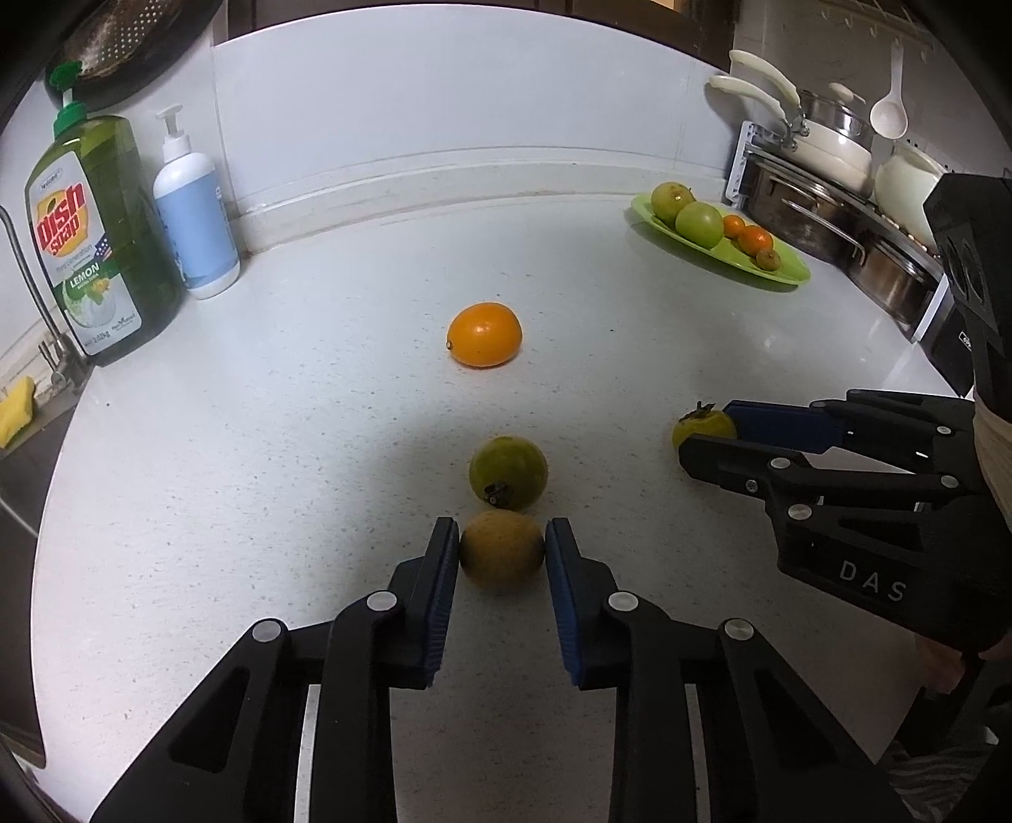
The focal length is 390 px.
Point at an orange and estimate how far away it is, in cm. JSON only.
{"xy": [482, 335], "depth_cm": 18.2}
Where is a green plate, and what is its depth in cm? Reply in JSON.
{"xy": [792, 273], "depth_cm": 31.0}
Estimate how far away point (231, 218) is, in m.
0.286
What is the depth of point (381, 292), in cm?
25.2
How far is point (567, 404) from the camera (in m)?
0.186
